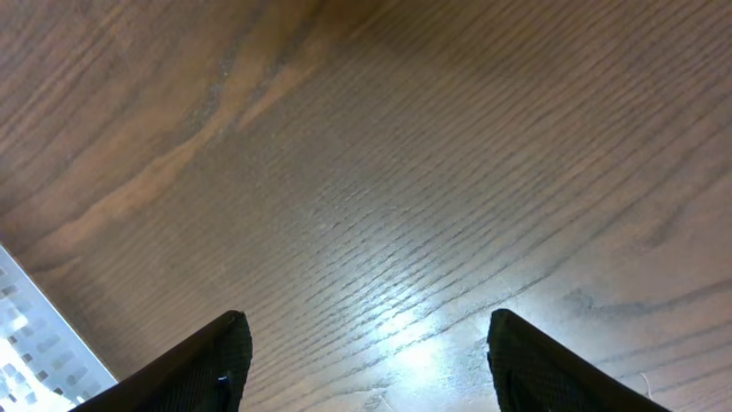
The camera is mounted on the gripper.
What's the difference between how far pixel x=260, y=365 is and how far pixel x=136, y=115 is from the camera? Answer in a sentence.
=> It's 34mm deeper.
How far does the camera sit from pixel x=634, y=240? Tell me briefly.
=> Close to 195mm.
How far from pixel x=641, y=24 is pixel x=260, y=365? Answer in a sentence.
=> I get 282mm.
which is nearer, pixel x=641, y=24 or pixel x=311, y=378
Tell me briefly.
=> Going with pixel x=641, y=24.
